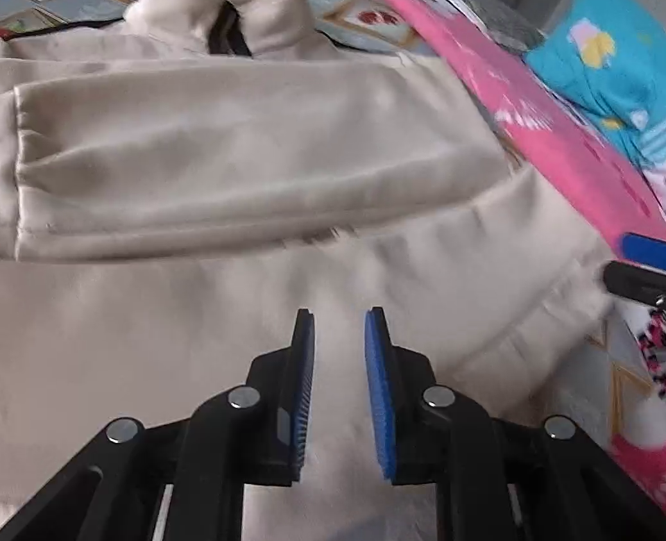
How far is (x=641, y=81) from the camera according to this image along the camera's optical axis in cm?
62.5

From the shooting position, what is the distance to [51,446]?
104mm

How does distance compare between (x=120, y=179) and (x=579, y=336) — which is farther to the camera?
(x=579, y=336)

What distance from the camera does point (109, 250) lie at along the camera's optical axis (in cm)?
14.1

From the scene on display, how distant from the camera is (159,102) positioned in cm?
21.0

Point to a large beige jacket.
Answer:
(206, 156)

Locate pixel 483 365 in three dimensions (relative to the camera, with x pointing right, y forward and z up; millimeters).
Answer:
(77, 191, -51)

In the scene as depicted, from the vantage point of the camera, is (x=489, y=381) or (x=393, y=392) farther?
(x=489, y=381)

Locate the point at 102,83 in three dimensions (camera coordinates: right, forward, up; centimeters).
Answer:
(-14.0, 18.8, 10.9)

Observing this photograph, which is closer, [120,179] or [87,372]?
[87,372]

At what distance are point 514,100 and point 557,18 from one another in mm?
3478

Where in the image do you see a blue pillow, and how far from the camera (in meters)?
(623, 66), 0.638 meters

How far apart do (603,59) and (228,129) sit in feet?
3.015

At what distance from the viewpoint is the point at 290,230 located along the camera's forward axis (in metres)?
0.189

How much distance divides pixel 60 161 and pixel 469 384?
225mm

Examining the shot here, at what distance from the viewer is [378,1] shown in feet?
1.643

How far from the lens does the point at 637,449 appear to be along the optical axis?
0.214 metres

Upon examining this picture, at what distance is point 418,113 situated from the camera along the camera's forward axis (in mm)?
312

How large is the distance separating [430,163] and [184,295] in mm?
185

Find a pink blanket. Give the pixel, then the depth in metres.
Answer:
(559, 156), 0.409 metres
